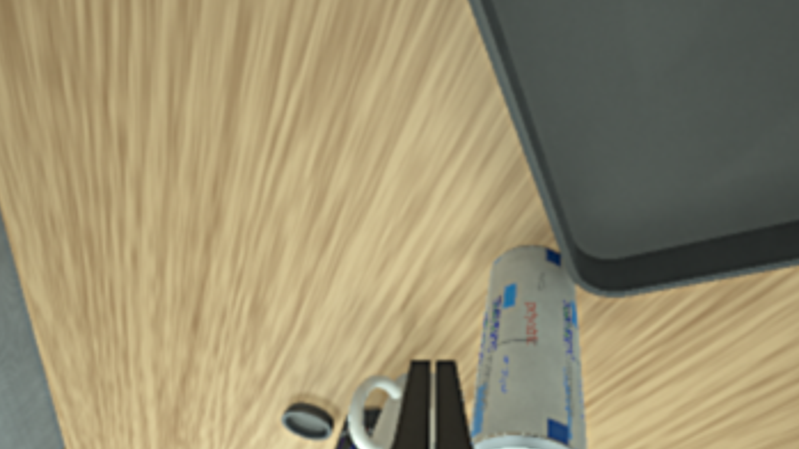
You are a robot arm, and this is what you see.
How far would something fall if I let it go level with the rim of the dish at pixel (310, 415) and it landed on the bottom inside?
9 mm
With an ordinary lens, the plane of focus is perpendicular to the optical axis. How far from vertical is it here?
51°
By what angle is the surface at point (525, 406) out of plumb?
0°
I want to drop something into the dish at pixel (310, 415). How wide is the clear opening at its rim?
45 mm
